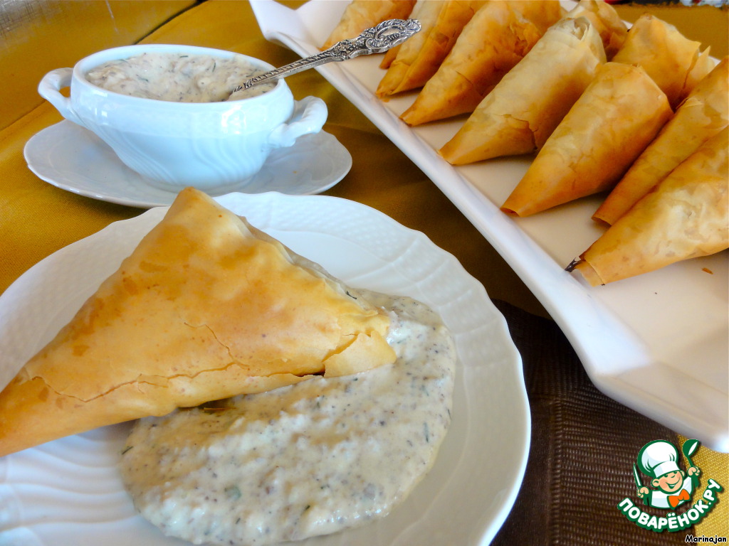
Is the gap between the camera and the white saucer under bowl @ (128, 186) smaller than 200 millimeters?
No

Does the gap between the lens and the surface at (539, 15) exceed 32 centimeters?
Yes

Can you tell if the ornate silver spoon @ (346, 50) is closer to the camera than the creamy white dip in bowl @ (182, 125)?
No

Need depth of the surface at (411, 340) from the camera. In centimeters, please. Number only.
24.8

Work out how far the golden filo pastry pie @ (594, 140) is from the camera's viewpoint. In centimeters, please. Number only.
31.7

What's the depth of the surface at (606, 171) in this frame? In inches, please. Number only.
12.5

